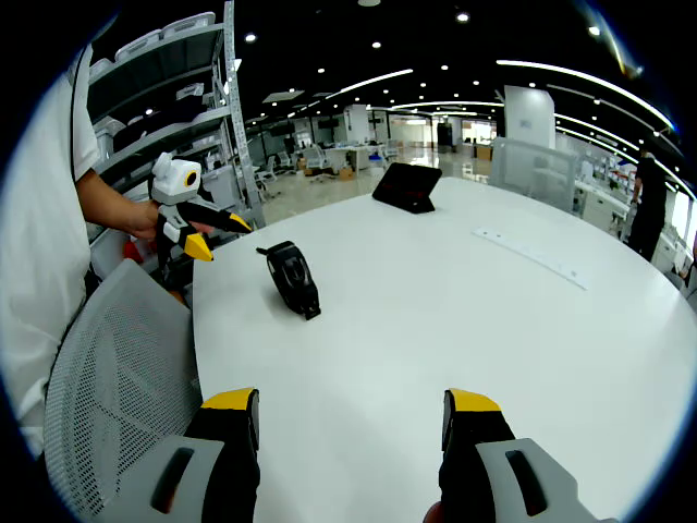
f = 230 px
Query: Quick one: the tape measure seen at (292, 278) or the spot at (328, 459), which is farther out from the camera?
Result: tape measure seen at (292, 278)
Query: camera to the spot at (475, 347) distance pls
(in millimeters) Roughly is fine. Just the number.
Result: 231
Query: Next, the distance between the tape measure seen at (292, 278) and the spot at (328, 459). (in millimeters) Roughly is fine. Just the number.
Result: 215
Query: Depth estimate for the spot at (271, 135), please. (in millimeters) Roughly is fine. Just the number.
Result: 4746
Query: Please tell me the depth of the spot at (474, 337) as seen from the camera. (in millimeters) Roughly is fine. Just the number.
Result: 243
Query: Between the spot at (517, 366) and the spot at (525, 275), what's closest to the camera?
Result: spot at (517, 366)
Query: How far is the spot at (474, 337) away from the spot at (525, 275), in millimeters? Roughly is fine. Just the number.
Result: 192
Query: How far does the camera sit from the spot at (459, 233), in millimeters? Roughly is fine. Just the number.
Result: 461
